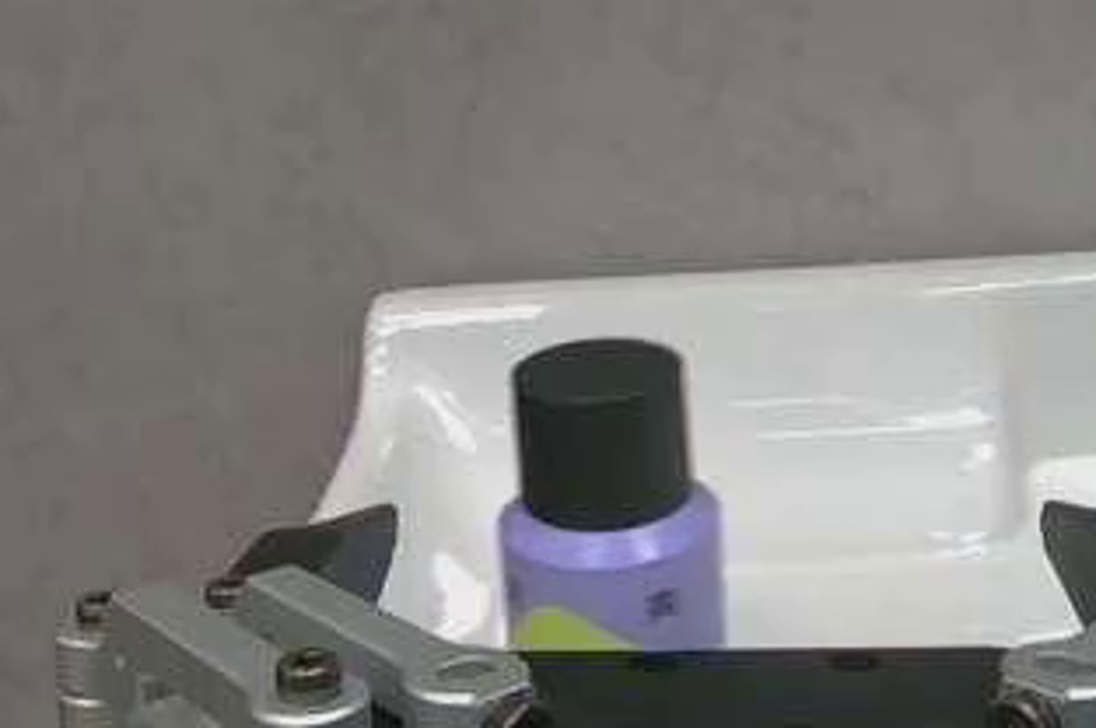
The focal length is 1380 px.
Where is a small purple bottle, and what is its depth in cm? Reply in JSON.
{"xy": [611, 537], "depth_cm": 25.8}
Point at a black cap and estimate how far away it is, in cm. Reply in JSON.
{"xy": [593, 404], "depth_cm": 25.4}
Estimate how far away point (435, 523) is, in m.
0.420
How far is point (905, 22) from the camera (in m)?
0.472
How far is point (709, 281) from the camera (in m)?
0.481
